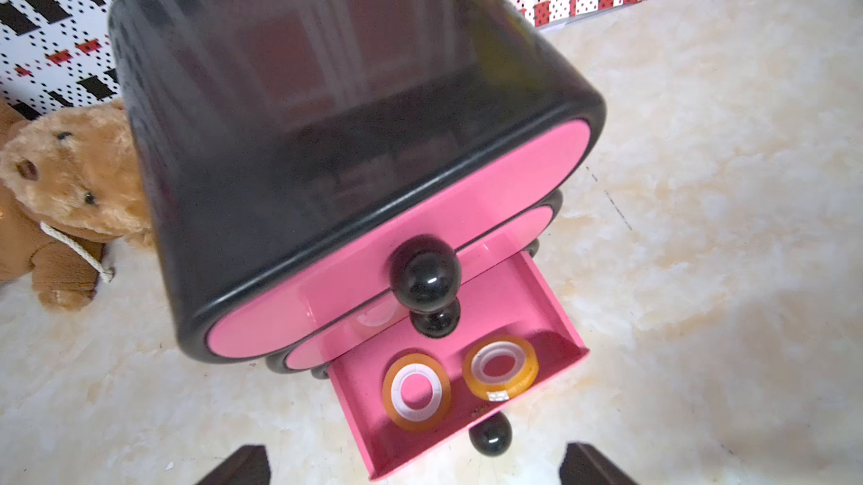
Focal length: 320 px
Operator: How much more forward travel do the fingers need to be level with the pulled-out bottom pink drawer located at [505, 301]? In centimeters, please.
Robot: 15.5 centimetres
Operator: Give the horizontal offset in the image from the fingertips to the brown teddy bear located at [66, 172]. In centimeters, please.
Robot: left: 28.5 centimetres
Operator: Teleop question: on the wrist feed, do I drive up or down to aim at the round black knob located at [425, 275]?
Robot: up
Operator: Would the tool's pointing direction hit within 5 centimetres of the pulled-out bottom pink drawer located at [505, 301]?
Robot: no
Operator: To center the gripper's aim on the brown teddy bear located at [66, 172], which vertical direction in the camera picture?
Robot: up
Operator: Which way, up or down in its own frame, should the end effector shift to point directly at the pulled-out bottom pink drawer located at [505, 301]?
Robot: down
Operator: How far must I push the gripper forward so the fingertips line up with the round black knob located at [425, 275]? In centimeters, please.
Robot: 4.3 centimetres
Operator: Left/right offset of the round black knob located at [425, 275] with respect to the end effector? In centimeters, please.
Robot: right: 0.5 centimetres
